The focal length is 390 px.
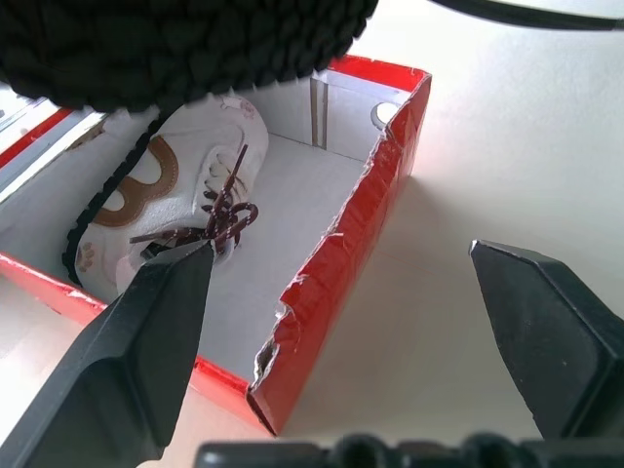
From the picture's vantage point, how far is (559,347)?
2.72 inches

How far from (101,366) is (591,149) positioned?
0.365 meters

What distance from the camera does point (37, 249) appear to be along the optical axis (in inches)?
7.93

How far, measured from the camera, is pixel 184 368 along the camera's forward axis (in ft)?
0.269

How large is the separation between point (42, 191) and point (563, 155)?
0.355 meters

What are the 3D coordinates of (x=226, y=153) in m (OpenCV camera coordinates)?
(-0.055, -0.051, 0.247)

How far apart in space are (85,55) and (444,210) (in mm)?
240

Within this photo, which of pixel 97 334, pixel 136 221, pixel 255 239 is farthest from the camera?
pixel 255 239

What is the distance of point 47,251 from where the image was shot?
206 mm

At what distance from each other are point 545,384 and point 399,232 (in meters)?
0.196

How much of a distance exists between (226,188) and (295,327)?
0.121 metres

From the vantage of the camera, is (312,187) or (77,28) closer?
(77,28)

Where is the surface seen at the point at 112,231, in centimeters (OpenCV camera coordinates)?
(-10.5, -0.1, 20.2)

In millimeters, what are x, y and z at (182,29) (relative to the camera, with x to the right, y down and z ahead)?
(-31, -49, 91)

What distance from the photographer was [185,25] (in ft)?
0.299

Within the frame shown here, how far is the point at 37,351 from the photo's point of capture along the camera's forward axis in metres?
0.230

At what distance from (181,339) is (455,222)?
0.229 m

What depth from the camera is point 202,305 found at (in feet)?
0.312

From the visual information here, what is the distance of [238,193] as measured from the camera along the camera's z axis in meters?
0.244

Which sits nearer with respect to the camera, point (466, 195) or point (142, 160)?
point (142, 160)

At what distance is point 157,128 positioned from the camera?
0.240 m

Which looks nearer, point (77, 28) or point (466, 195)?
point (77, 28)

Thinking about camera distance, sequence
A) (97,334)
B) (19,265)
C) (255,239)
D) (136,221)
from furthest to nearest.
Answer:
(255,239) > (136,221) > (19,265) > (97,334)
